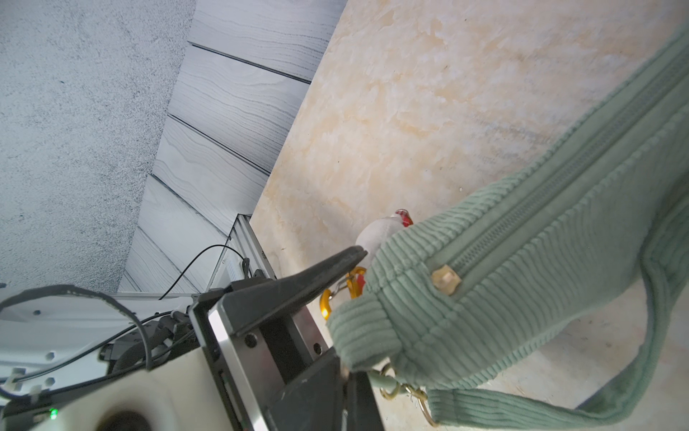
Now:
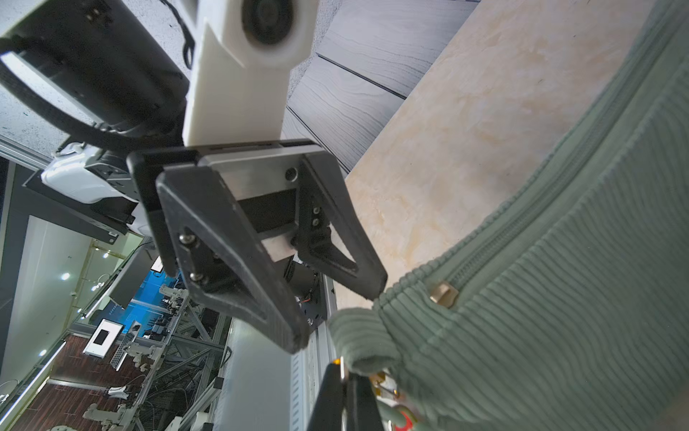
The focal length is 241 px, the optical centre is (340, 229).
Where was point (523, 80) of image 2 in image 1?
[429, 65]
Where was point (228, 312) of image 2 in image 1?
moved
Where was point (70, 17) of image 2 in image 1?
moved
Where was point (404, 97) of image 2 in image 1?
[308, 82]
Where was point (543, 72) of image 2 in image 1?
[445, 57]
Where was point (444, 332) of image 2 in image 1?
moved
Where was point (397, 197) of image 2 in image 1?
[334, 201]
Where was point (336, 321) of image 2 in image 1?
moved
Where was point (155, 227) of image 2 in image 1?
moved
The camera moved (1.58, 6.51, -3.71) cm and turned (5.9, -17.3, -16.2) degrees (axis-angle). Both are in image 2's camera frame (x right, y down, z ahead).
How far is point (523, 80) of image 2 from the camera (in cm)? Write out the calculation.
Match in image 1: (429, 65)
Lens distortion: small, but non-square pixels can throw off triangulation
Depth ≈ 31.5 cm
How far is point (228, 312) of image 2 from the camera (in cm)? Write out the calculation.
Match in image 1: it moved, so can't triangulate
Depth ≈ 10.8 cm
